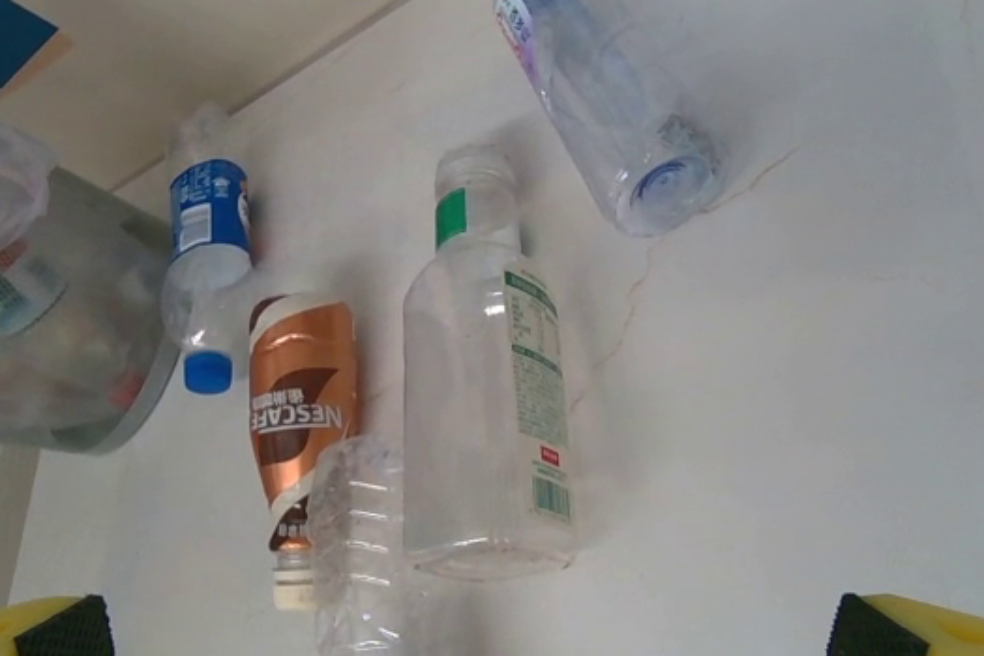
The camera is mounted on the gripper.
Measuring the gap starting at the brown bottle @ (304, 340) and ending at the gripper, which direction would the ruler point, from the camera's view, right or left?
right
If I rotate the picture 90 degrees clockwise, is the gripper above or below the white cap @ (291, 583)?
below
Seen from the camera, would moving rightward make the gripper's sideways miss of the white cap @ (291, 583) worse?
yes
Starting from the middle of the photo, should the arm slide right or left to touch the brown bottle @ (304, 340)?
left
